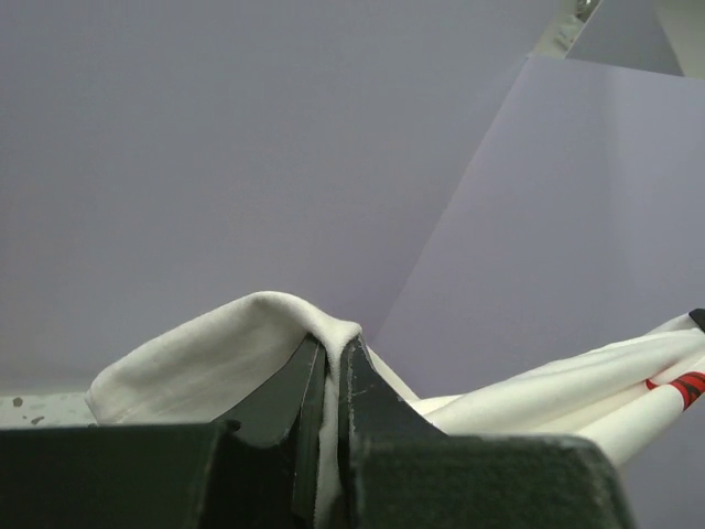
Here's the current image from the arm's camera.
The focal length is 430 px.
Relative to the camera, the spot at pixel x=444, y=93 sits at a depth of 34 inches.
Between the spot at pixel x=308, y=214 and the spot at pixel x=10, y=280, the one closer to the camera is the spot at pixel x=10, y=280.
In this image, the depth of the spot at pixel x=333, y=143 is roughly 30 inches.
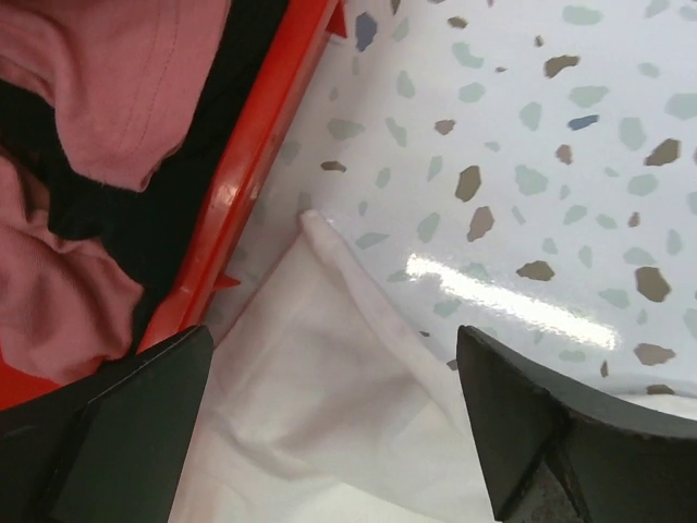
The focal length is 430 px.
Relative to the camera, the spot at pixel x=534, y=183 sits at a depth of 9 inches.
Between the spot at pixel x=533, y=169 and the spot at pixel x=4, y=264, the one closer to the camera is the spot at pixel x=4, y=264.
In this image, the depth of the spot at pixel x=359, y=481 is roughly 9 inches.
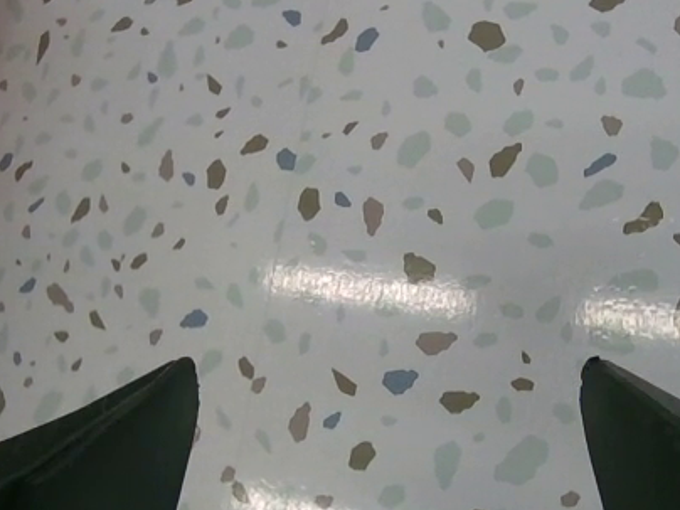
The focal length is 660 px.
Relative to the camera, the spot at pixel x=76, y=445 sits at a depth of 4 inches.
In this image, the depth of the spot at pixel x=488, y=504 is roughly 11 inches.
